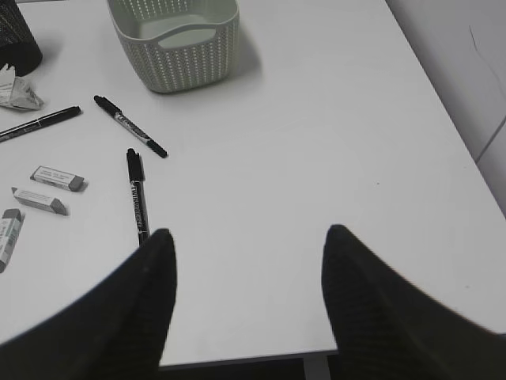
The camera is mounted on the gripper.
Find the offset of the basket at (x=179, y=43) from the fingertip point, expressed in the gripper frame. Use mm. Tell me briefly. 82mm to the left, 20mm up and 426mm forward to get there.
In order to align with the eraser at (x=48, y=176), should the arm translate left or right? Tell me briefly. Should be left.
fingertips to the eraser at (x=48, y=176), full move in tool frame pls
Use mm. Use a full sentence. It's 213mm to the left, 103mm down and 291mm forward in the gripper's frame.
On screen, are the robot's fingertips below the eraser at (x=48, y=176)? Yes.
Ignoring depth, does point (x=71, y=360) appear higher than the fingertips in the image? No.
